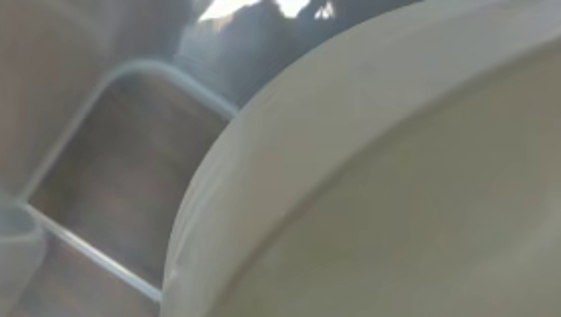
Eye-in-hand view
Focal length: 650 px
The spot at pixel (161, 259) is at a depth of twenty-two centimetres.
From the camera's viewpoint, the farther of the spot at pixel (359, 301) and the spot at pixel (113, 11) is the spot at pixel (113, 11).
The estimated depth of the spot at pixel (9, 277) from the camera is twenty centimetres.
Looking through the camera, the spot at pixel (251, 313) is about fourteen centimetres away.
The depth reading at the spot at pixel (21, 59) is twenty-one centimetres.
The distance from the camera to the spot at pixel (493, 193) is sixteen centimetres.
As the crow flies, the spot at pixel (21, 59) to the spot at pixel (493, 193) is fifteen centimetres.
